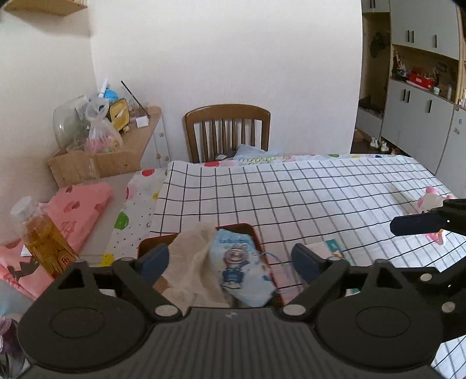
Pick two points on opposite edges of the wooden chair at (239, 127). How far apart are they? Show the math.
Real span: about 46.0 cm
Edge pixels: (185, 137), (270, 123)
Span in pixels = sqrt((270 - 185)^2 + (137 - 123)^2) = 86 px
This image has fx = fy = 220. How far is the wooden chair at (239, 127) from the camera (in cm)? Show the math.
Depth = focal length * real span / span in pixels = 220 * 46.0 / 86 = 117.7 cm
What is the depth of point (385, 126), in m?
2.185
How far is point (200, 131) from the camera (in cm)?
119.3
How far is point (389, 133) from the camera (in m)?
2.131
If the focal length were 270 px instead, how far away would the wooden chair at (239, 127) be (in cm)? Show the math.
Depth = focal length * real span / span in pixels = 270 * 46.0 / 86 = 144.4 cm
